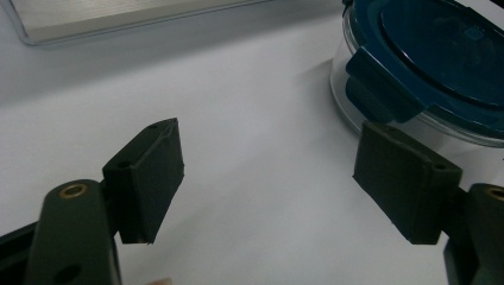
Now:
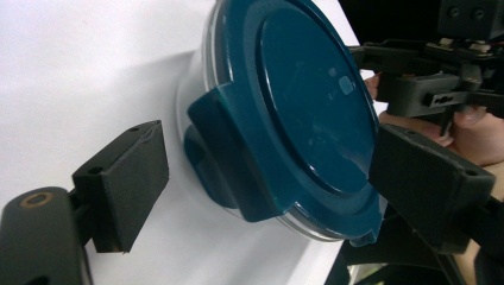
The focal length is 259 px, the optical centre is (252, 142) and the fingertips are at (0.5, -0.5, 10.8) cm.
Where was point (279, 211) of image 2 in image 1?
[423, 106]
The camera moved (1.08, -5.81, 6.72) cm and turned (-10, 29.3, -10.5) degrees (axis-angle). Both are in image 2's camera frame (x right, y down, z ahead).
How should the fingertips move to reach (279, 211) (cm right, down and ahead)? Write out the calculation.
Match in image 1: (423, 106)
Lens distortion: small
With the camera's turn undone = (423, 106) rotated by (10, -29.3, 10.5) degrees = (280, 85)
Parallax in y = 85 − 211 = -126 px
Pixels from centre = 85 − 142 = -57 px
Depth = (focal length × move down − pixels from centre × move ahead) ÷ parallax = (259 × (-5.81) − (-57) × 6.72) ÷ (-126) = (-1504.79 − (-383.04)) ÷ (-126) = -1121.75 ÷ (-126) = 8.9 cm
Right of the camera = (x − centre x) × depth ÷ focal length = (279 − 252) × 8.9 ÷ 259 = 0.9 cm
Down from the camera = (y − centre y) × depth ÷ focal length = (211 − 142) × 8.9 ÷ 259 = 2.4 cm
From the fingertips = (right, down, depth) − fingertips = (0.9, 2.4, 8.9) − (0.5, -0.5, 10.8) = (0.4, 2.9, -1.9) cm
Between the fingers? no
